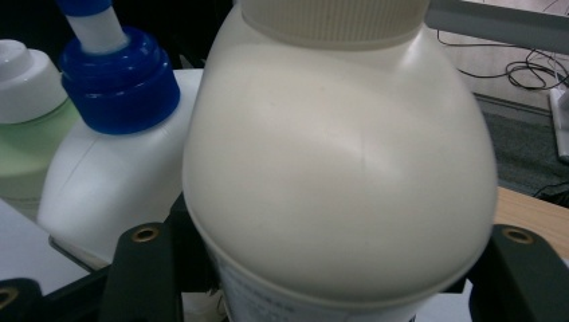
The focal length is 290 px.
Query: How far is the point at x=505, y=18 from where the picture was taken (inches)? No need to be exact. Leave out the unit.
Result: 50
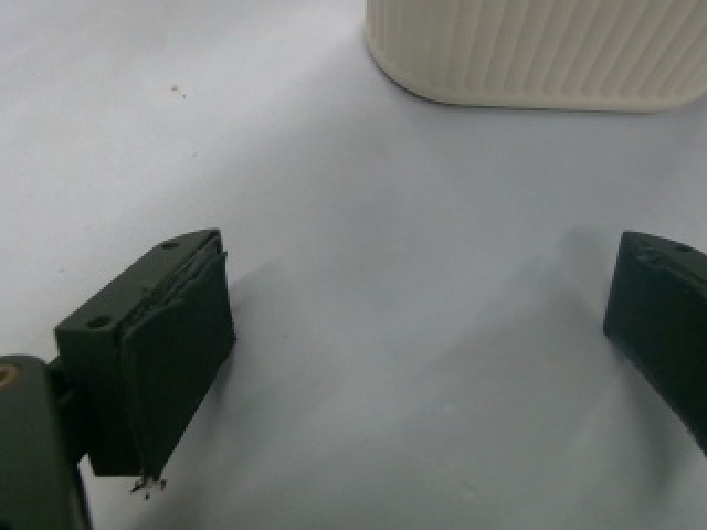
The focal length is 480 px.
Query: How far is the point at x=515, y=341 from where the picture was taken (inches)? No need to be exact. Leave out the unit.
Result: 4
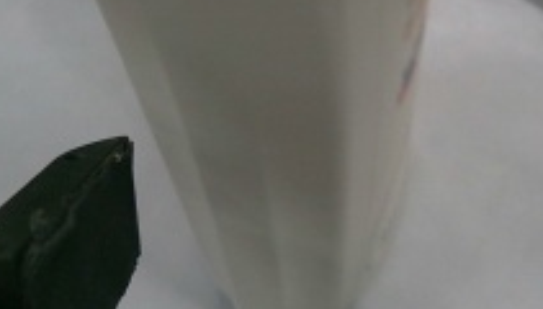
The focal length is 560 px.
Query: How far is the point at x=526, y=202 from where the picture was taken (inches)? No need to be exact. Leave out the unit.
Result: 7
